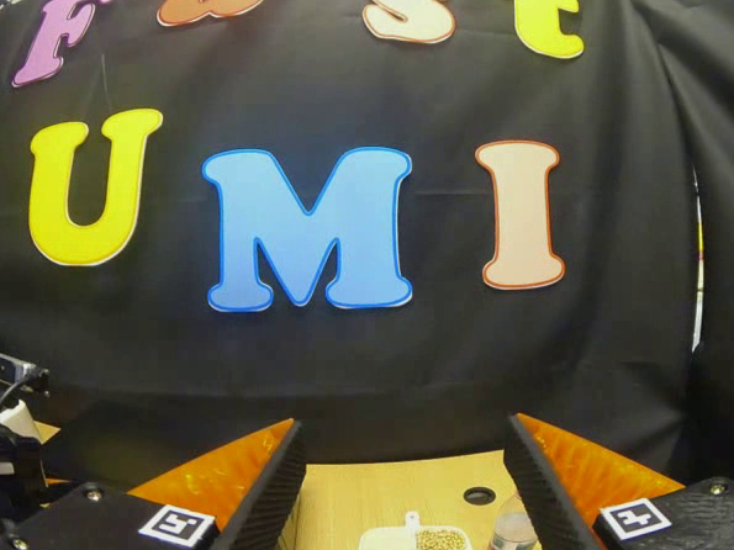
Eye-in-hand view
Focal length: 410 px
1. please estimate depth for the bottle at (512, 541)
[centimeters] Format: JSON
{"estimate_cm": 33.4}
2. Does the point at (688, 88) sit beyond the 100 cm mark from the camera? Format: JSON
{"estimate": false}
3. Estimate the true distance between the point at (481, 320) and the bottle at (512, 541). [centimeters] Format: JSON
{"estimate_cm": 43.5}
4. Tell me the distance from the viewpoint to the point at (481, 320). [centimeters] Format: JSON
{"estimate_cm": 67.5}
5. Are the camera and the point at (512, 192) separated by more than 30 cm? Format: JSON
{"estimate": true}
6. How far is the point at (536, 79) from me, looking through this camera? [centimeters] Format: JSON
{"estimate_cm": 64.5}
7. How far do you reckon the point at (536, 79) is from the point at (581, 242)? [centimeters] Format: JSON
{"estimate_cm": 38.5}
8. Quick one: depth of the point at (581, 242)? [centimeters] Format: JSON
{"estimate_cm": 67.5}
